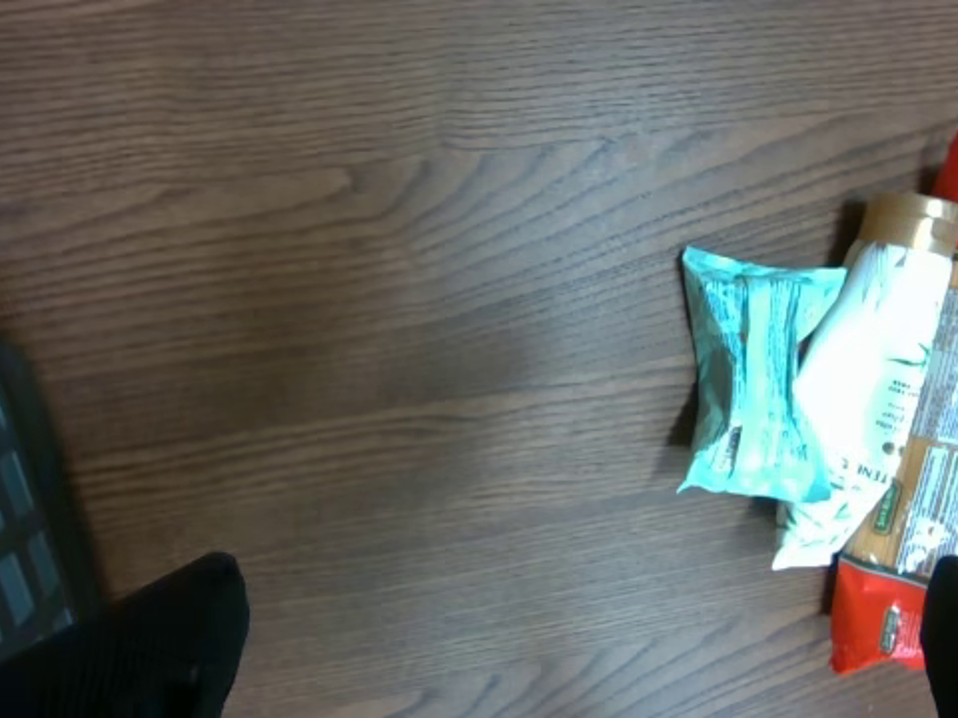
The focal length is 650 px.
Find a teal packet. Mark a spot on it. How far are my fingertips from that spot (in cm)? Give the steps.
Where the fingertips would meet: pixel (568, 591), depth ≈ 9.5 cm
Teal packet: pixel (757, 306), depth ≈ 32.4 cm
Forward = object depth − fingertip depth = 32.4 − 9.5 = 22.9 cm
Right of the fingertips ≈ 9.2 cm
Down from the fingertips ≈ -6.2 cm
Straight-line distance = √(forward² + right² + down²) = √(22.9² + 9.2² + (-6.2)²) = 25.4 cm
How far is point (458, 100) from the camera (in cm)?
32.3
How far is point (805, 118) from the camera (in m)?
0.351
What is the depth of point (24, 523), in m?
0.267
